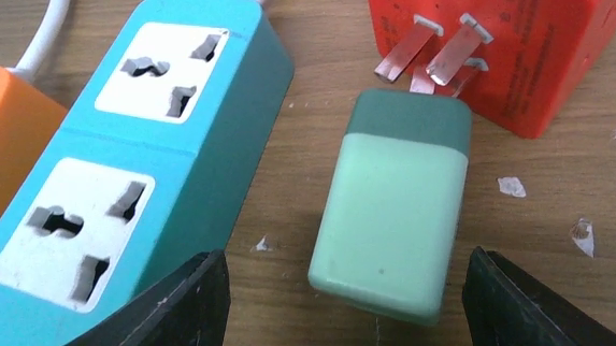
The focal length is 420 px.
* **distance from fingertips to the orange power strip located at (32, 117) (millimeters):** 124
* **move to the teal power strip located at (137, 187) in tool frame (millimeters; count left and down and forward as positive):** (54, -12, 19)
